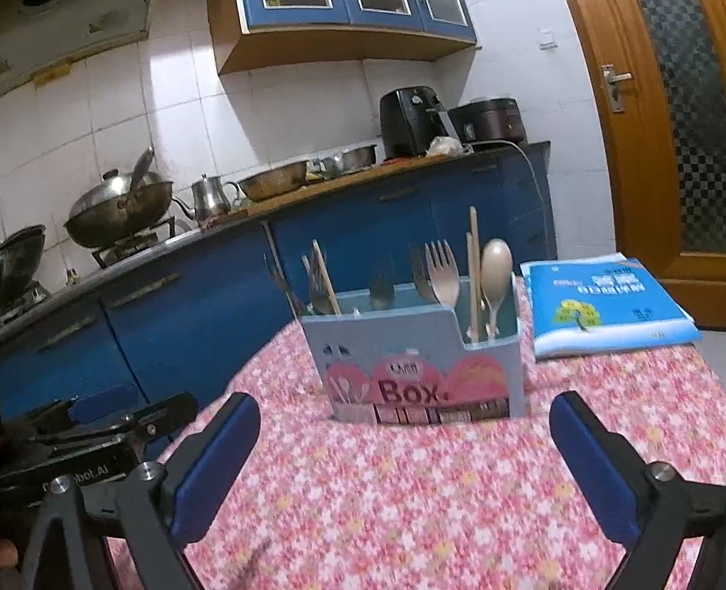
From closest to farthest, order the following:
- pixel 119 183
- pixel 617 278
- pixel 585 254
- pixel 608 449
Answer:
pixel 608 449
pixel 617 278
pixel 119 183
pixel 585 254

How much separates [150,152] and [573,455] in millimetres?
675

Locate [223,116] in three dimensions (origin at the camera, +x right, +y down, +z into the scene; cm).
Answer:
(-49.8, -61.0, 109.1)

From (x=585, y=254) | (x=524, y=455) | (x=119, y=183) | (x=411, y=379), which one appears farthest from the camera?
(x=585, y=254)

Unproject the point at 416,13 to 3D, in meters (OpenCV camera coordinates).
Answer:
(0.177, -1.106, 1.108)

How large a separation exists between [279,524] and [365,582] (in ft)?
0.295

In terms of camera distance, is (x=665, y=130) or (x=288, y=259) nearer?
(x=288, y=259)

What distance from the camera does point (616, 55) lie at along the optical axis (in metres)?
0.837

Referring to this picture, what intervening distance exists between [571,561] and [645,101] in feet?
4.533

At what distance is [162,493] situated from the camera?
2.51 inches

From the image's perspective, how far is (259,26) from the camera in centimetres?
81.6

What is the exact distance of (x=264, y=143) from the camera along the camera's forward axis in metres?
1.191

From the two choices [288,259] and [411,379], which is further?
[288,259]

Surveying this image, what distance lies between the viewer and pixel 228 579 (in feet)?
0.621

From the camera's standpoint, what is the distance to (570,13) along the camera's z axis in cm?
94.6

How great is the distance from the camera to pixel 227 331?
2.347ft

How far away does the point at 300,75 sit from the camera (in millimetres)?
1219

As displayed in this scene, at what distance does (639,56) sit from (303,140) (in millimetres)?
1292

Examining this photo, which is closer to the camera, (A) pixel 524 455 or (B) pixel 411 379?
(A) pixel 524 455

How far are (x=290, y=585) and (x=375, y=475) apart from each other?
114mm

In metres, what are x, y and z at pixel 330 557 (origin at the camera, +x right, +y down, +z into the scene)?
(-0.027, 0.177, 0.200)

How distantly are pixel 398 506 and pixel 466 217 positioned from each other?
0.998 metres

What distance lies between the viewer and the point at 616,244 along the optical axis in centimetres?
121.7
